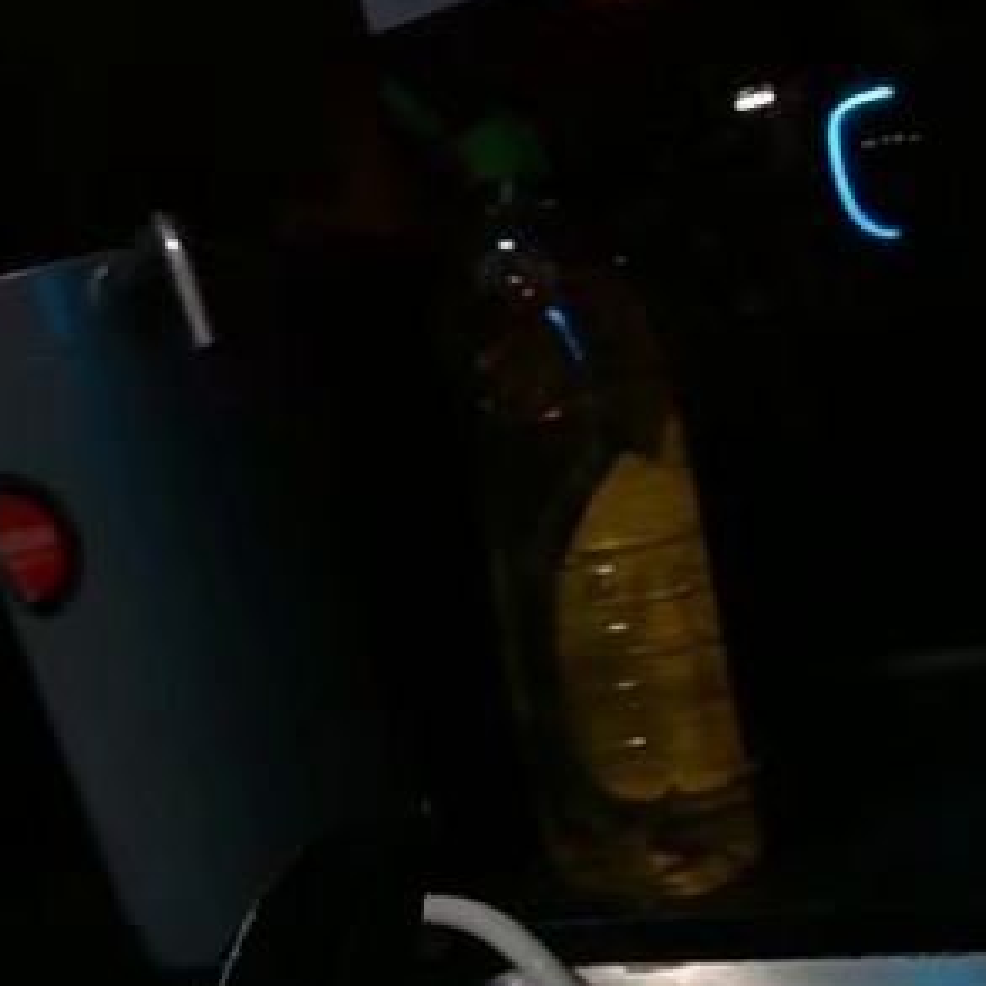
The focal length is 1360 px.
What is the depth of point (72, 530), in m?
0.434
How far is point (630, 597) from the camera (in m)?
0.461
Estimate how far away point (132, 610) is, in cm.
44.0
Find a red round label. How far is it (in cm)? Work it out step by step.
Position in the image: (28, 536)
Edges: (16, 494), (52, 602)
Span in the image = sqrt((52 - 16)^2 + (602 - 494)^2) = 114 px
Actual span: about 3.7 cm
Distance from the camera = focal length * actual span / span in the image = 1360 * 3.7 / 114 = 44.1 cm
